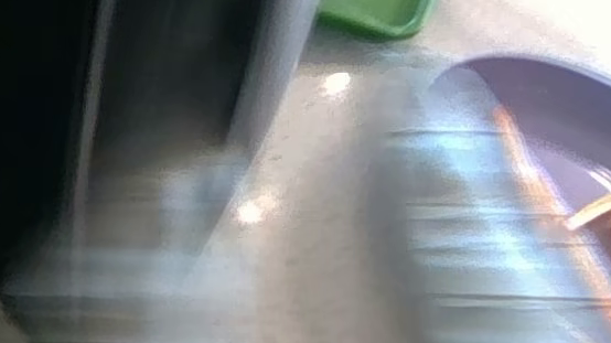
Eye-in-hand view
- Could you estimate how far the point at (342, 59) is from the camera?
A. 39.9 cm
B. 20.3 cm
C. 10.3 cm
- A.
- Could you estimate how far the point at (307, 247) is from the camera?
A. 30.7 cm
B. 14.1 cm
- A.
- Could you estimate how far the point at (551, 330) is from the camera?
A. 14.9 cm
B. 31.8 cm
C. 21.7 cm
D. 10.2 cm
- B.
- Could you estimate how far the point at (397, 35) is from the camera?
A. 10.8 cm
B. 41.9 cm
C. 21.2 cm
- B.
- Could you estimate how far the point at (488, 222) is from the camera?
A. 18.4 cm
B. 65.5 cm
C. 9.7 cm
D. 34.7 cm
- D.
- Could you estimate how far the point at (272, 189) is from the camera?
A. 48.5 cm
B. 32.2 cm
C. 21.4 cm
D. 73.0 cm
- B.
